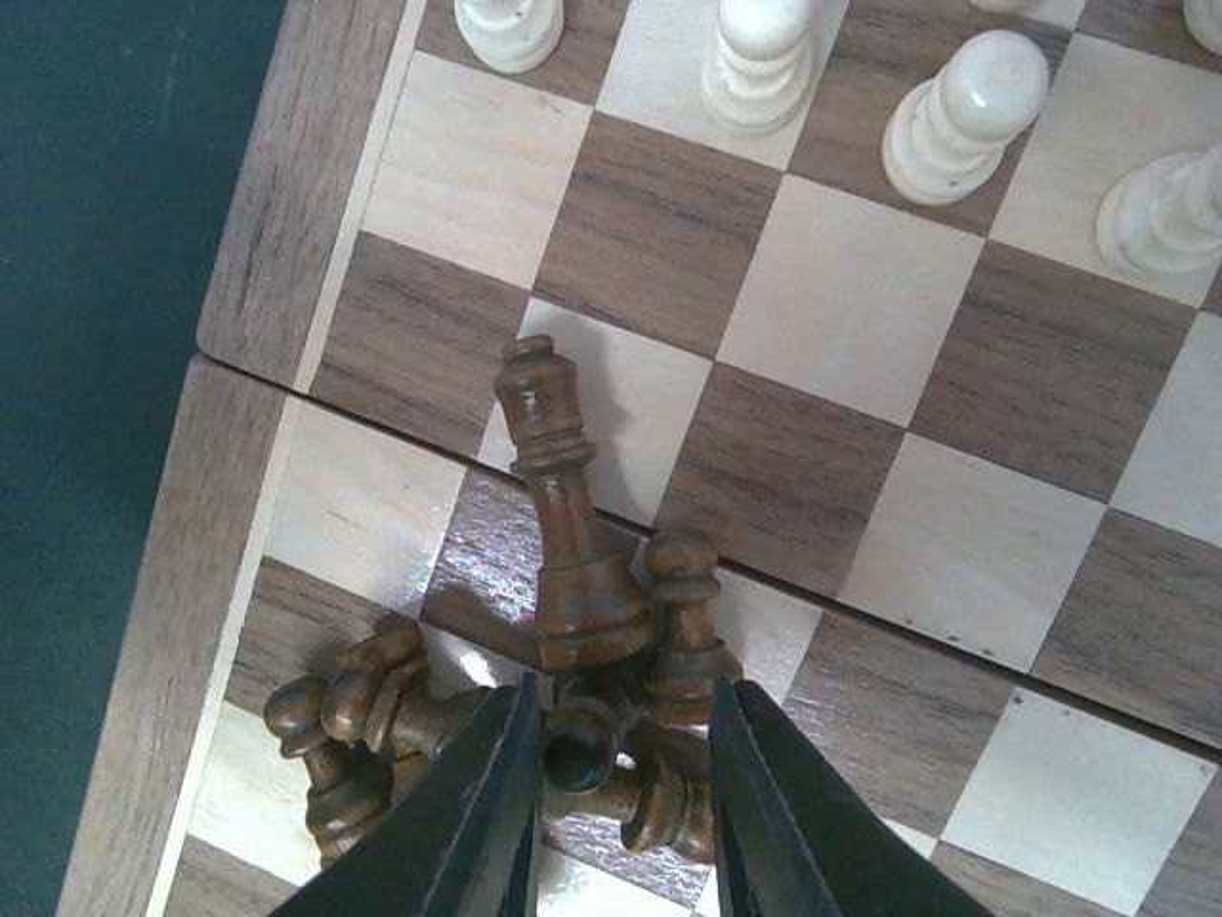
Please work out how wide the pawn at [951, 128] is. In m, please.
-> 0.012 metres
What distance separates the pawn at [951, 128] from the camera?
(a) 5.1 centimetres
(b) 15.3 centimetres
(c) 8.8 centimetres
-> c
